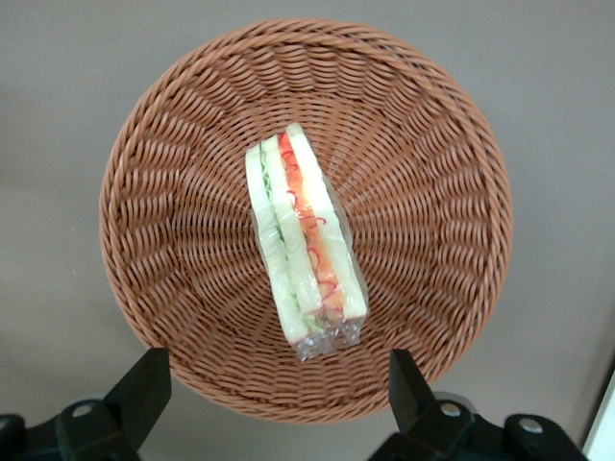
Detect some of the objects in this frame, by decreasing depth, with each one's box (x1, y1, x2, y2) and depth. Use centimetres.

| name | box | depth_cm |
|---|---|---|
| brown wicker basket | [100, 19, 511, 423] | 29.1 |
| wrapped sandwich | [245, 124, 368, 360] | 20.2 |

